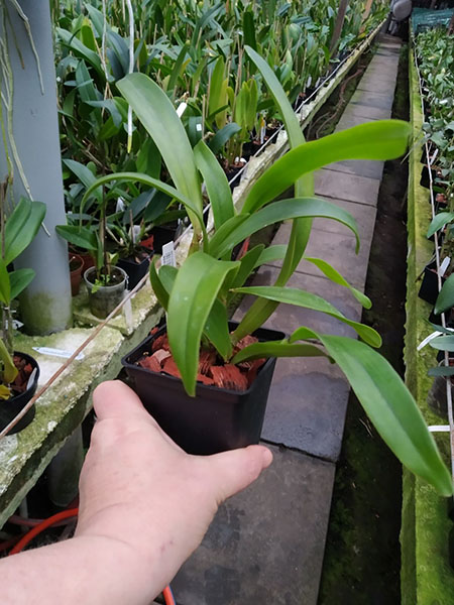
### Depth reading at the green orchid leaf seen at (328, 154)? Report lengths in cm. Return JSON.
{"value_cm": 64}

